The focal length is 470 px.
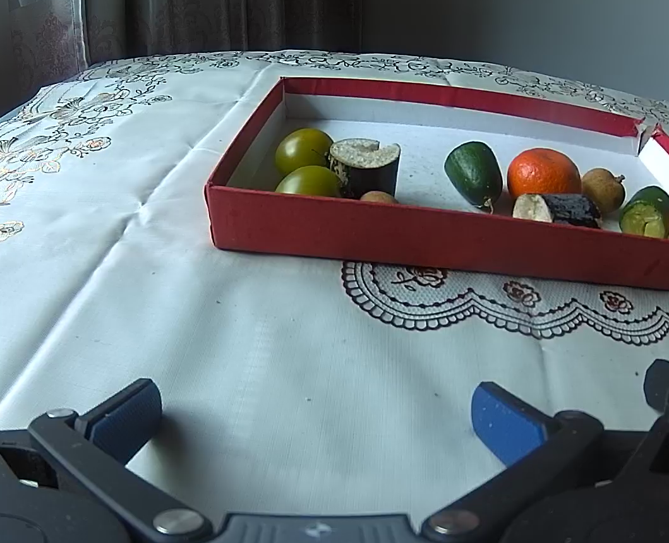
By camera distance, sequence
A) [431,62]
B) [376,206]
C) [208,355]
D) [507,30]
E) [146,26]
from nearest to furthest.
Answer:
[208,355] < [376,206] < [431,62] < [146,26] < [507,30]

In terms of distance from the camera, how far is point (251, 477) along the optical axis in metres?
0.128

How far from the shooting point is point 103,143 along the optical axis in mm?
319

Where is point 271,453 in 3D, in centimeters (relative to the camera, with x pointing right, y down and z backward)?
(-1.9, 5.6, -13.5)

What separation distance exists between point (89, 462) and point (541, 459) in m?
0.081

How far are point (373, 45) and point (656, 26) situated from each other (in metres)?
0.767

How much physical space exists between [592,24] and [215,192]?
1097mm

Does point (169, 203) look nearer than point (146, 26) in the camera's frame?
Yes

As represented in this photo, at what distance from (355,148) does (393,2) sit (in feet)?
3.648

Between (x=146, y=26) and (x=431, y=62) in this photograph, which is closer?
(x=431, y=62)

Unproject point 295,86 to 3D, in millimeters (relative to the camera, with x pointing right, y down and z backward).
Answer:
(-29, -141, -339)

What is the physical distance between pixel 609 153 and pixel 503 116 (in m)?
0.098

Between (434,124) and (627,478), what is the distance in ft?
1.047

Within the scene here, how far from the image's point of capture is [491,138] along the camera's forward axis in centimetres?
33.4

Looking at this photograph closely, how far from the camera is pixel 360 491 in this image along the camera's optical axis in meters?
0.126

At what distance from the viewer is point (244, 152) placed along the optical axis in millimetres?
252

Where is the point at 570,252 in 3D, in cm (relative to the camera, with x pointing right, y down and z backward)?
(10.6, -0.9, -19.3)

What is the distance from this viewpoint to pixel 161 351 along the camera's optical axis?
6.52 inches

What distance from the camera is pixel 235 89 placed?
42.4 centimetres

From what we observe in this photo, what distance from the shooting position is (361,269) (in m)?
0.210

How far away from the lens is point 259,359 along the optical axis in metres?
0.166

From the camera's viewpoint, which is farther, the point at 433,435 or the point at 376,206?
the point at 376,206

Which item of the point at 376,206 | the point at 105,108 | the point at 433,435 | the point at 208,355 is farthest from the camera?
the point at 105,108
